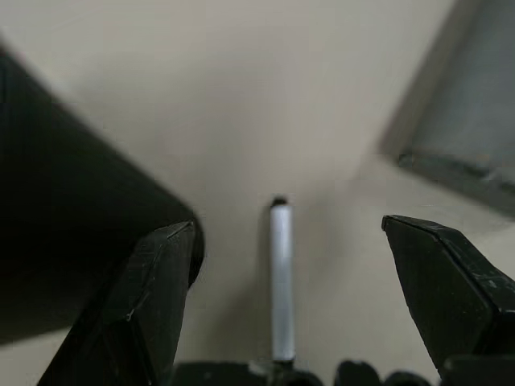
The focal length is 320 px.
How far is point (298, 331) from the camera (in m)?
0.140
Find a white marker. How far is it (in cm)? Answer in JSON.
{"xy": [280, 281], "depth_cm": 14.6}
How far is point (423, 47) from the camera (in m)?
0.164
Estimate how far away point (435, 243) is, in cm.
7.6
